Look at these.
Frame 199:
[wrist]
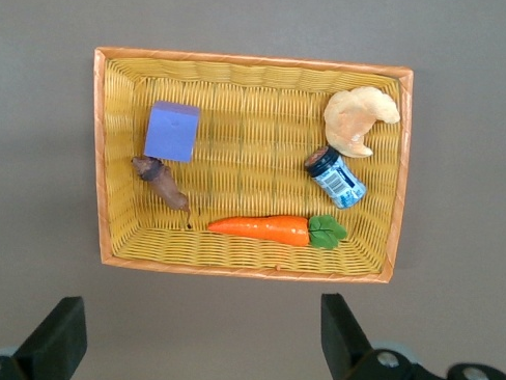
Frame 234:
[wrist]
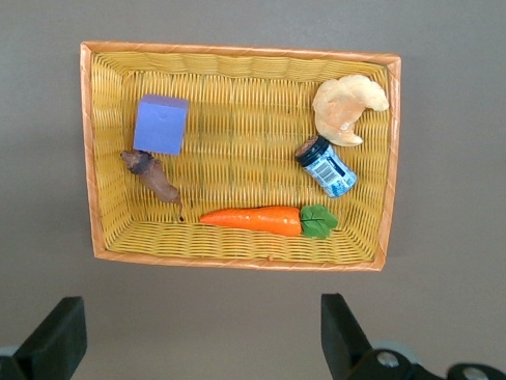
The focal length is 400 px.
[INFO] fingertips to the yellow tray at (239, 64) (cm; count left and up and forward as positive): -2.5, 13.2, 36.2
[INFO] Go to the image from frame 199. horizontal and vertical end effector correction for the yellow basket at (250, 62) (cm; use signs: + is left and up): -3.7, 13.2
